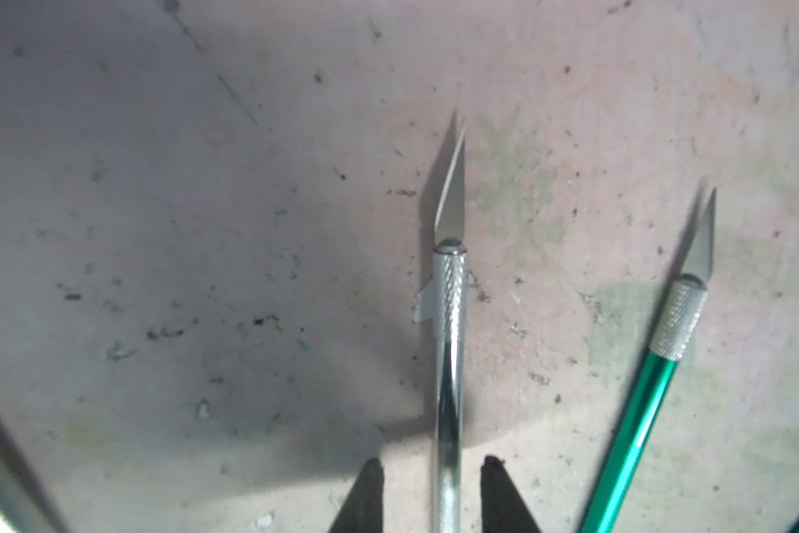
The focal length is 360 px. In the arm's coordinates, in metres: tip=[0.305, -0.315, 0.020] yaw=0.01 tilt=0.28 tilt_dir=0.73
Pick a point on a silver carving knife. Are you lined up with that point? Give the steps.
Silver carving knife: at (449, 361)
Where the gripper would land: (430, 455)
Gap right in the image ≈ 0.005 m
Gap up in the image ≈ 0.027 m
Image right, in the arm's axes = (cos(yaw), sin(yaw)) = (cos(0.01), sin(0.01)) = (1.000, 0.010)
Image up, in the arm's axes = (-sin(yaw), cos(yaw)) = (-0.010, 1.000)
Move = gap right · image right + gap up · image up = 0.005 · (1.000, 0.010) + 0.027 · (-0.010, 1.000) = (0.005, 0.027) m
Goal = tip + move = (0.305, -0.315) + (0.005, 0.027) = (0.310, -0.288) m
Distance to move = √(0.005² + 0.027²) = 0.027 m
Lined up (within 0.02 m)? 0.027 ≥ 0.02, so no
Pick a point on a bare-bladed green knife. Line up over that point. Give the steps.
Bare-bladed green knife: at (649, 404)
Where the gripper would land: (430, 455)
Gap right in the image ≈ 0.062 m
Gap up in the image ≈ 0.009 m
Image right, in the arm's axes = (cos(yaw), sin(yaw)) = (cos(0.01), sin(0.01)) = (1.000, 0.010)
Image up, in the arm's axes = (-sin(yaw), cos(yaw)) = (-0.010, 1.000)
Move = gap right · image right + gap up · image up = 0.062 · (1.000, 0.010) + 0.009 · (-0.010, 1.000) = (0.062, 0.010) m
Goal = tip + move = (0.305, -0.315) + (0.062, 0.010) = (0.367, -0.305) m
Distance to move = √(0.062² + 0.010²) = 0.063 m
Lined up before moving (within 0.02 m)? 0.063 ≥ 0.02, so no
